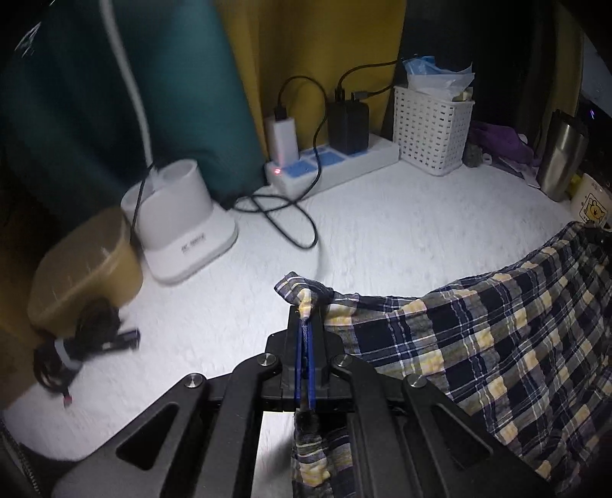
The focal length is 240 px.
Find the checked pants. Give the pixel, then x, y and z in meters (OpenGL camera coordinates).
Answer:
[478, 345], at (0.128, -0.069, -0.128)

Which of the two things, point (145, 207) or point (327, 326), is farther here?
point (145, 207)

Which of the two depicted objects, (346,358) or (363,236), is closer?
(346,358)

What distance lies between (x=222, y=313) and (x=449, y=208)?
26.6 centimetres

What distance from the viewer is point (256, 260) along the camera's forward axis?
0.690 feet

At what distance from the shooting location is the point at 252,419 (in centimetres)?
5.2

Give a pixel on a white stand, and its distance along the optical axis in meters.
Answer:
(184,226), 0.217 meters

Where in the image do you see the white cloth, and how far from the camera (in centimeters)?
(383,230), 22.4 centimeters

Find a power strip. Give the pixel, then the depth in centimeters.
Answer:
(333, 169), 26.6 centimeters

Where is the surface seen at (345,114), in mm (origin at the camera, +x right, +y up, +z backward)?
(49, 165, -243)

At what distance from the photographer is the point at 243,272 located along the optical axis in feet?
0.660

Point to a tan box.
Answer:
(84,272)

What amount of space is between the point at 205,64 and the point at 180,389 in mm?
204

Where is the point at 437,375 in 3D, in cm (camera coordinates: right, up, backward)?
(8.8, -8.2, -12.2)

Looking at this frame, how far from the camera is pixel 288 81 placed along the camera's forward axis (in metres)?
0.219

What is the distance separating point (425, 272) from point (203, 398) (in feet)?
0.620

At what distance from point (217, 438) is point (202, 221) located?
22.3 cm

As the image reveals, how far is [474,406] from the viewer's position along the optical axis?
9.9 centimetres

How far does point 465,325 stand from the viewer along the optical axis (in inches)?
5.47

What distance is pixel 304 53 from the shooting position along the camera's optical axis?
197 mm

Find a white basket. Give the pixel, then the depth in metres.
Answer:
(432,130), 0.247 metres

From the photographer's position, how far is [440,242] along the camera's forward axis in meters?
0.207

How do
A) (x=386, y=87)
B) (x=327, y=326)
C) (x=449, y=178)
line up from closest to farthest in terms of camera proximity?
(x=327, y=326) < (x=386, y=87) < (x=449, y=178)
